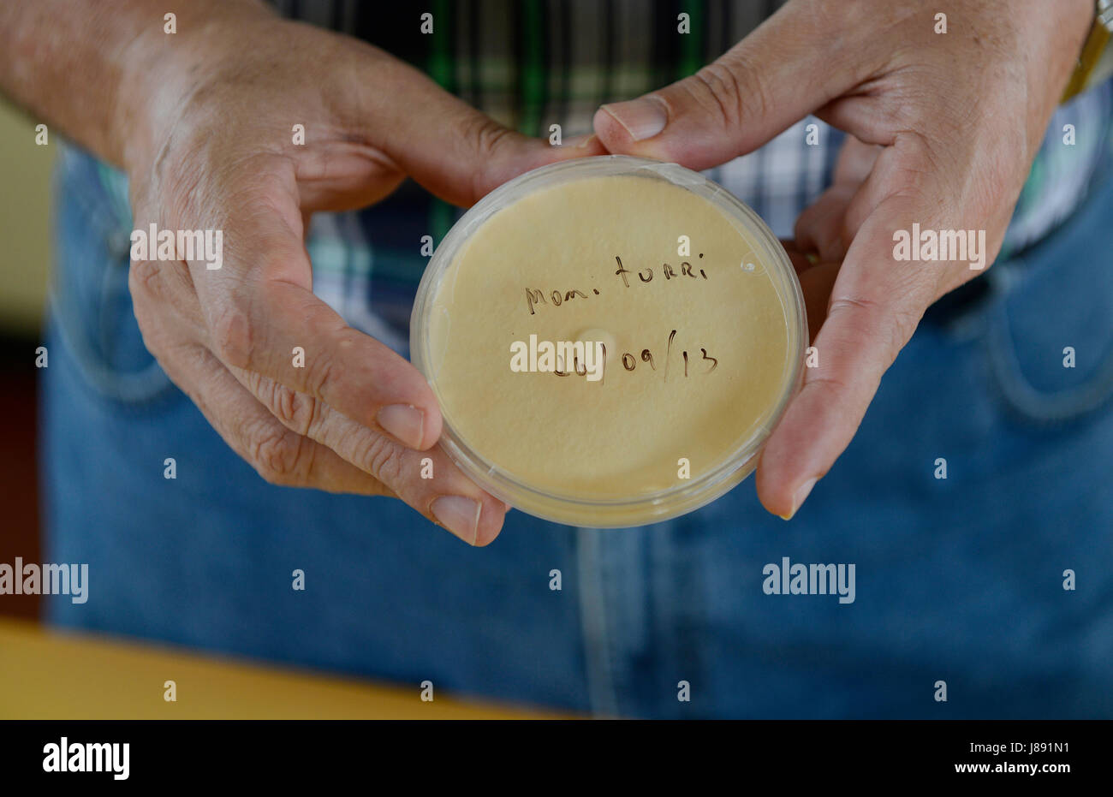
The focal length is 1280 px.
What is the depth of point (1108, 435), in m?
0.427
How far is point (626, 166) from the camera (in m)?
0.311
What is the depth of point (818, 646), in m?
0.436
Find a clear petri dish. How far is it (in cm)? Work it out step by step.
Pixel: (637, 336)
Edges: (413, 359), (804, 319)
Span in the image = √((804 - 413)² + (359 - 319)²) = 393 px
Physical span ≈ 9.2 cm
Depth = focal length × physical span / span in the image = 1280 × 9.2 / 393 = 30.0 cm
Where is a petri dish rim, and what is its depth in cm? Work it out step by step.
Pixel: (653, 499)
Edges: (593, 526), (637, 158)
Span in the image = √((637 - 593)² + (526 - 158)²) = 371 px
Physical span ≈ 8.7 cm
Depth = focal length × physical span / span in the image = 1280 × 8.7 / 371 = 30.0 cm
